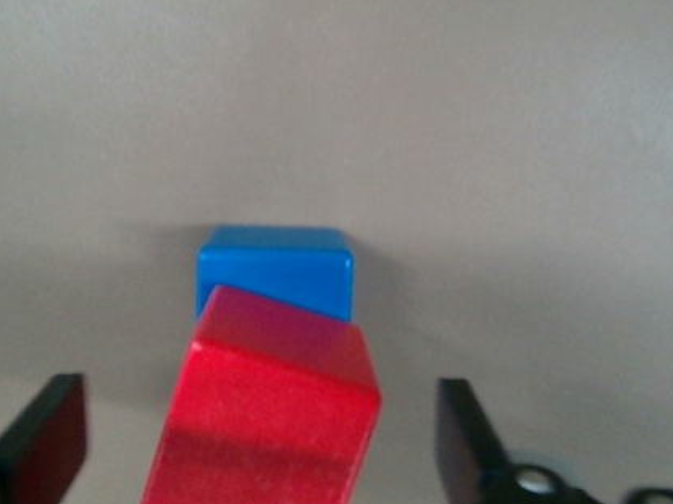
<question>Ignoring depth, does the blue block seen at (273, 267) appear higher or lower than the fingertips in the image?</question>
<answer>higher</answer>
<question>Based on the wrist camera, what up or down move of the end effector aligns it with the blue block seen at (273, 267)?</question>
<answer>up by 1.0 inches</answer>
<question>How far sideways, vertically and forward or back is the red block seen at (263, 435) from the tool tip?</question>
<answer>left by 0.0 inches, then down by 0.1 inches, then back by 0.5 inches</answer>
